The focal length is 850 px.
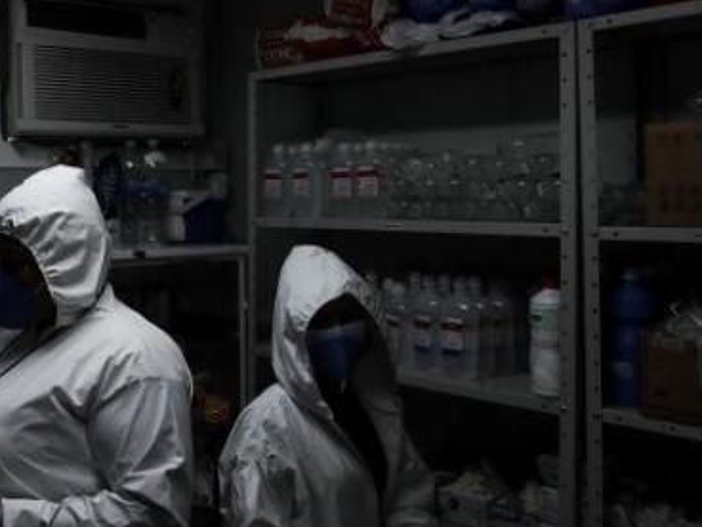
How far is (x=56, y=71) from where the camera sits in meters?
2.48

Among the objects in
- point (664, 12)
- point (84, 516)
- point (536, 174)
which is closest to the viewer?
point (84, 516)

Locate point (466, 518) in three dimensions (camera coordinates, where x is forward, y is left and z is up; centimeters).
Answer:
(228, -26, -63)

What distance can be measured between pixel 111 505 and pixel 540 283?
122 cm

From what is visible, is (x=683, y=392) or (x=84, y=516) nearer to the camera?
(x=84, y=516)

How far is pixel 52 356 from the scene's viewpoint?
1.70m

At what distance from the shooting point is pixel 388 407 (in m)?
2.11

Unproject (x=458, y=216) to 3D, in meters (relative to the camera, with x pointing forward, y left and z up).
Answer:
(2.34, -0.26, 0.12)

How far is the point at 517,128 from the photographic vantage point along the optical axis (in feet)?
8.11

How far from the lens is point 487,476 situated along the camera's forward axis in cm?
233

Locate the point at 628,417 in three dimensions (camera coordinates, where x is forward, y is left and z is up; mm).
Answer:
(1932, -538, -309)

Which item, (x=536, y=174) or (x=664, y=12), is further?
(x=536, y=174)

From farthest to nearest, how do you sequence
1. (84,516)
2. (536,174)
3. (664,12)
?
1. (536,174)
2. (664,12)
3. (84,516)

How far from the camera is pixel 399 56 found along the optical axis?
89.2 inches

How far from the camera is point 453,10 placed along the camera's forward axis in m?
2.21

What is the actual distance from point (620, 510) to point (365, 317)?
2.12 ft

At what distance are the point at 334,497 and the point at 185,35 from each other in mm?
1715

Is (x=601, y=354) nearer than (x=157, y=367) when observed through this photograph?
No

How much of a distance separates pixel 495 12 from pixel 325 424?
104cm

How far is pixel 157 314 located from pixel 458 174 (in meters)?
1.07

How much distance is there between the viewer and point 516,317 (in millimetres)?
2336

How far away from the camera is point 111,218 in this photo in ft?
8.54

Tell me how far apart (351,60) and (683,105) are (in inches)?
30.9
